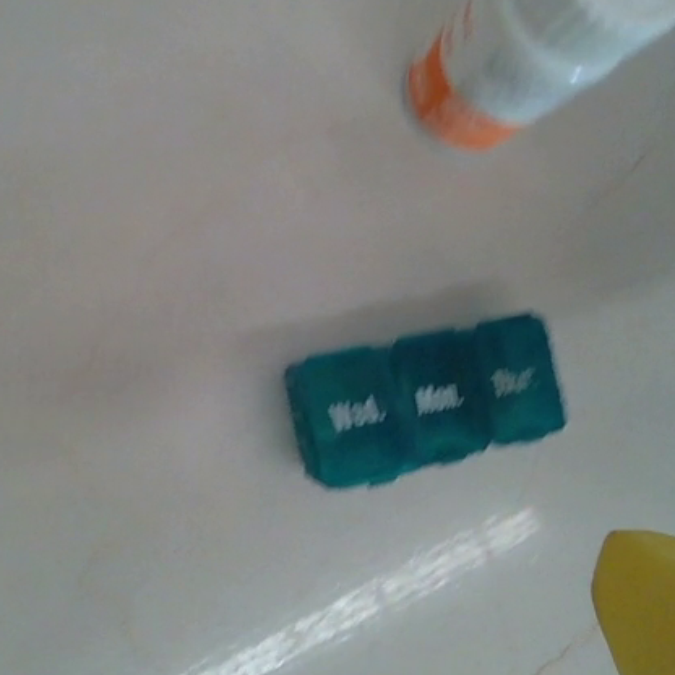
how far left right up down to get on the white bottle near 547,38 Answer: Translate 7.0cm to the right and 6.9cm up.
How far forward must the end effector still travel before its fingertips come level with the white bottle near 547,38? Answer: Roughly 10.9cm ahead of the tips.
